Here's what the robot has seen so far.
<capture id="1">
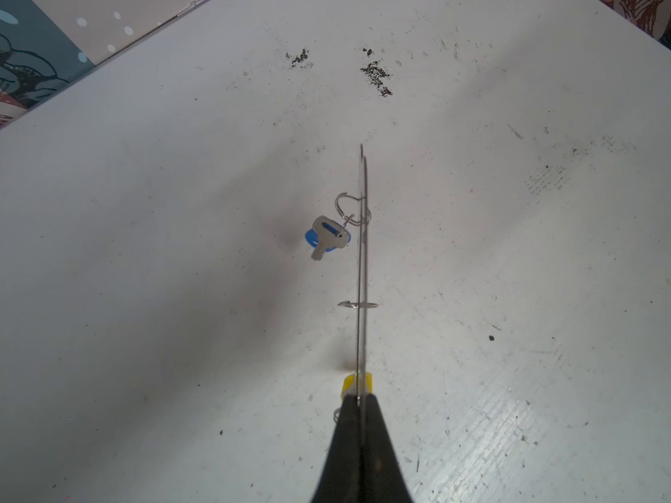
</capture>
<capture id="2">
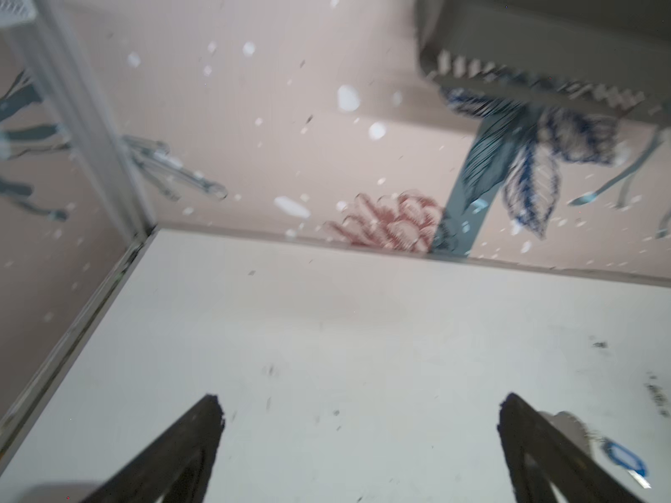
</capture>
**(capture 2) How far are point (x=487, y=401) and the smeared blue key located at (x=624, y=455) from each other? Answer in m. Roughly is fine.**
0.18

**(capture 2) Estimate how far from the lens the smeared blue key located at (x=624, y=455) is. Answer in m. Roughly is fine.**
0.35

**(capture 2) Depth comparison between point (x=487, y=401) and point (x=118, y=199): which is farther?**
point (x=118, y=199)

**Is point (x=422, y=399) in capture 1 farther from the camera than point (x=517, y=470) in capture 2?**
Yes.

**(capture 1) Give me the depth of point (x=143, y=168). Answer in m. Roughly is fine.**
0.30

